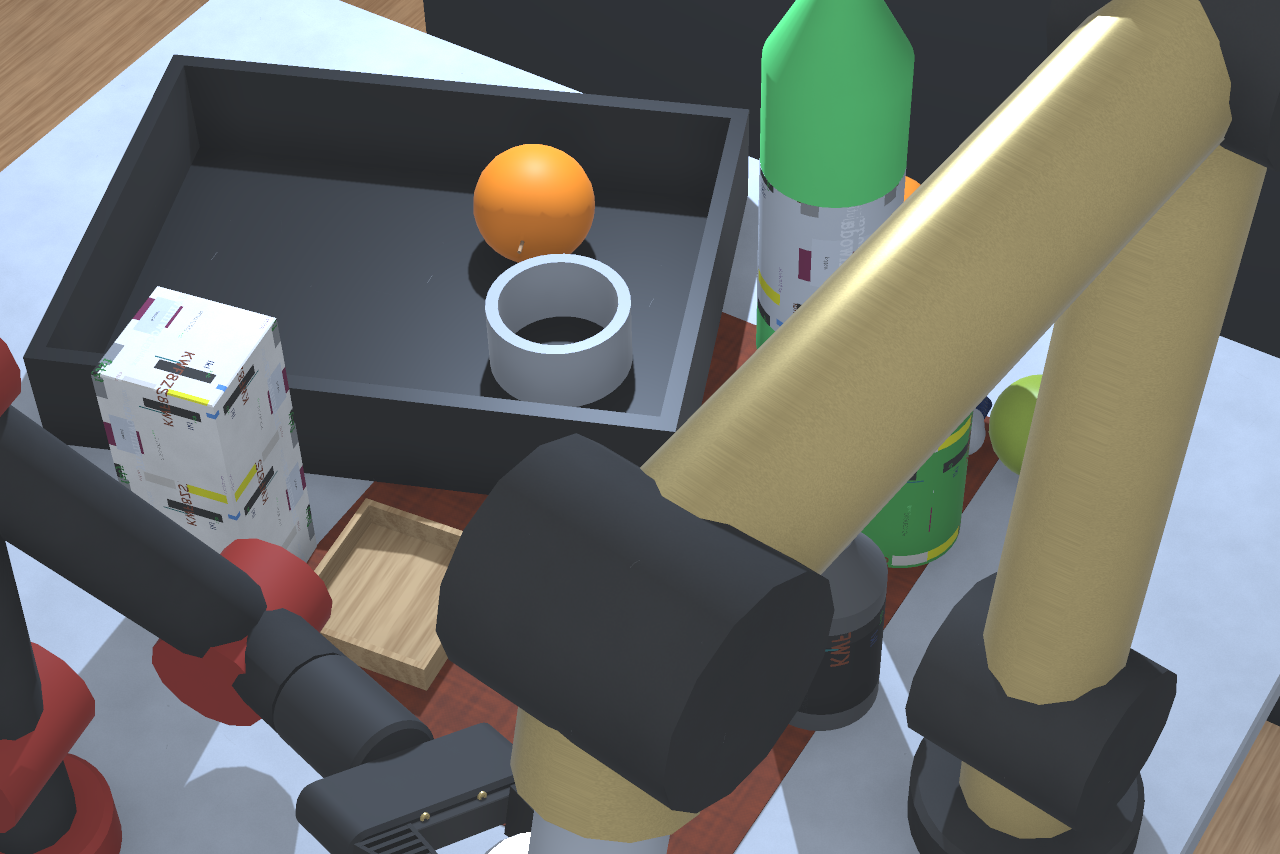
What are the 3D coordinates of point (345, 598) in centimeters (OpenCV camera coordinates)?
(-17.3, 10.1, 143.0)

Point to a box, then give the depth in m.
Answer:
(207, 422), 1.290 m

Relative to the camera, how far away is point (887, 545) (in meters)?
1.421

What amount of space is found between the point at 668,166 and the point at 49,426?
0.448 meters

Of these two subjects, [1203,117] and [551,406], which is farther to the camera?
[551,406]

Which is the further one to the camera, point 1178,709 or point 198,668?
point 1178,709

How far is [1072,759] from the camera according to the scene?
1185mm

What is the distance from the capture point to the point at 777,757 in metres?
1.349

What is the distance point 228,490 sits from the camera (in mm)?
1326

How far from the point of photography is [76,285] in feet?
4.977

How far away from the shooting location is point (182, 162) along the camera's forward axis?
5.534 ft

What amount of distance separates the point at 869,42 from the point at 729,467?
1.922 ft

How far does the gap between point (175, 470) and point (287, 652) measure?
0.145 m

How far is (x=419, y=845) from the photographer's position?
1.141m

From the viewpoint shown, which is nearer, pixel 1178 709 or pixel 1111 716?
pixel 1111 716

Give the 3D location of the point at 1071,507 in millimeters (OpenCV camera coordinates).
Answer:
(198, 37, 1116)

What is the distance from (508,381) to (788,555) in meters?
0.714

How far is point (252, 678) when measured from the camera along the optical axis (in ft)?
4.107
